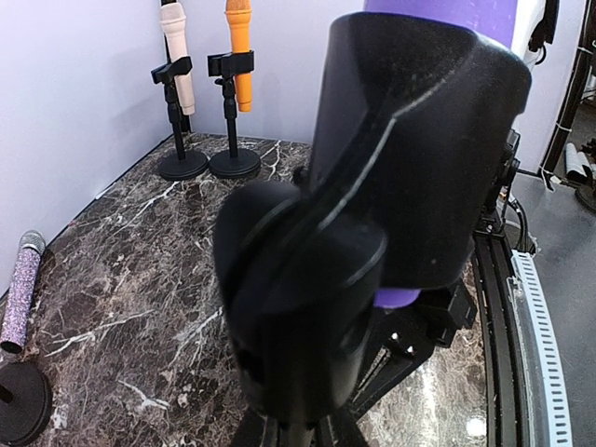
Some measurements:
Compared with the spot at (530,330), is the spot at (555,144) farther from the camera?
yes
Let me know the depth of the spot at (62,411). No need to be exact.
0.26 m
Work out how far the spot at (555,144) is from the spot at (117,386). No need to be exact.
1.01 m
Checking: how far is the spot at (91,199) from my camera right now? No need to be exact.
0.59 m
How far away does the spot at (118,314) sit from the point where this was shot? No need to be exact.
0.37 m
